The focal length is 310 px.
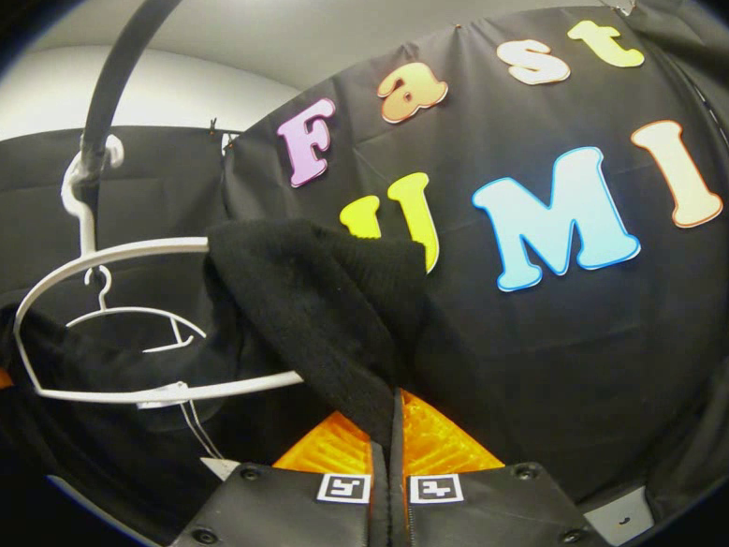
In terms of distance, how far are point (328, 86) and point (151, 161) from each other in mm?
847

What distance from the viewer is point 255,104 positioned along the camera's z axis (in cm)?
231.0

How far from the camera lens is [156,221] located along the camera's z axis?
0.998m

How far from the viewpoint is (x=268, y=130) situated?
43.86 inches

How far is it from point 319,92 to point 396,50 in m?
0.361

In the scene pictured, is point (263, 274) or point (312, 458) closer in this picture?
point (312, 458)

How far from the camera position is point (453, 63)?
2.287ft

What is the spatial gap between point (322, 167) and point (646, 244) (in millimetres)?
1001

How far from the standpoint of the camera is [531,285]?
2.012ft

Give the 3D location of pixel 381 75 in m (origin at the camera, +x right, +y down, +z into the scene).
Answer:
(0.042, -0.795, 0.846)

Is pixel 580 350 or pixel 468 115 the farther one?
pixel 468 115

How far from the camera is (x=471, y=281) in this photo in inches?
27.63

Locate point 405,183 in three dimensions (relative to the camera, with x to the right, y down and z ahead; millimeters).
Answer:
(116, -294, 819)

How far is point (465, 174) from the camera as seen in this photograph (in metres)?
0.711

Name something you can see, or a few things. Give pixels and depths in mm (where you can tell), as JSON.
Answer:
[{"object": "black rail", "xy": [129, 51]}, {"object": "white hanger", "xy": [107, 311]}, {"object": "paper tag", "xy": [218, 467]}, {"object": "sweater", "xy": [310, 313], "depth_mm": 133}]

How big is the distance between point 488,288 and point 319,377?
638 mm

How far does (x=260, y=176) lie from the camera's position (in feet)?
3.666
